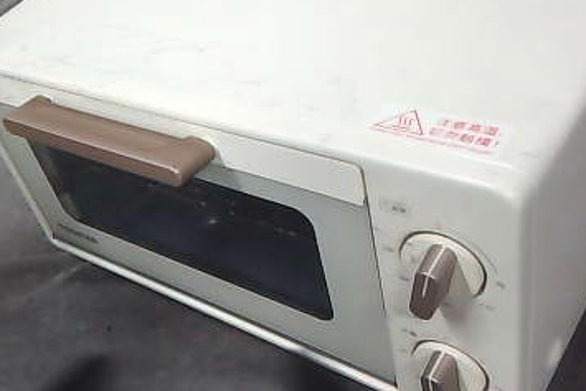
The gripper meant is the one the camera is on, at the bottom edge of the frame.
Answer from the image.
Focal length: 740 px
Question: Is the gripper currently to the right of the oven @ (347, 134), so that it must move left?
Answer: Nope.

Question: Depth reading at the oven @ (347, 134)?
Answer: About 0.312 m.

